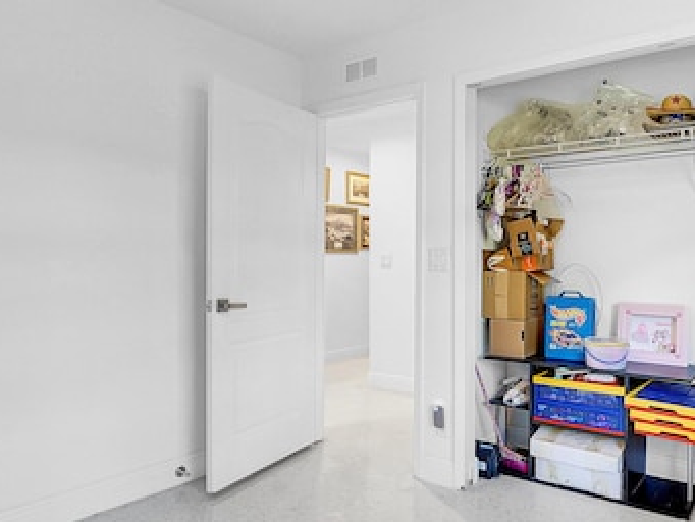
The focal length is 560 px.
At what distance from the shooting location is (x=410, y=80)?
296 centimetres

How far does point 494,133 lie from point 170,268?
1.86 metres

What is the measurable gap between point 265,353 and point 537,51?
6.86 ft

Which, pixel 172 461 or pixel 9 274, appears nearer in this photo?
pixel 9 274

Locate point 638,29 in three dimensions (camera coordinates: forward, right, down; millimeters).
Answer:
(2170, 1242, -983)

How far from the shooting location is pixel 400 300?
4.93 metres

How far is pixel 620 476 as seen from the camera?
245cm

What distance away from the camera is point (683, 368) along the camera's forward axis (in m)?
2.47

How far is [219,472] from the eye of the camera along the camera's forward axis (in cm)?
285

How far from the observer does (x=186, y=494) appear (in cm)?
294

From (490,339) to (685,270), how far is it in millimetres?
1068

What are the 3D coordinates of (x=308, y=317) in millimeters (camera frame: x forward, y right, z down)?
(3470, -198, 339)

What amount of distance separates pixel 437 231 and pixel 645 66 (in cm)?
139

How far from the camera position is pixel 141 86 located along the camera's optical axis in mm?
2926

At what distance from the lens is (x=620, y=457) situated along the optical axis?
2.45m

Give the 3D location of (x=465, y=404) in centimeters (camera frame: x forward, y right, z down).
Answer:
(281, 63, 74)

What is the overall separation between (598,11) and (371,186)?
308 centimetres

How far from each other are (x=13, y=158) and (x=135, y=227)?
1.84 ft

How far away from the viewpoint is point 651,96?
2600 mm

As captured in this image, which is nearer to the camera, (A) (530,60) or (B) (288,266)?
(A) (530,60)
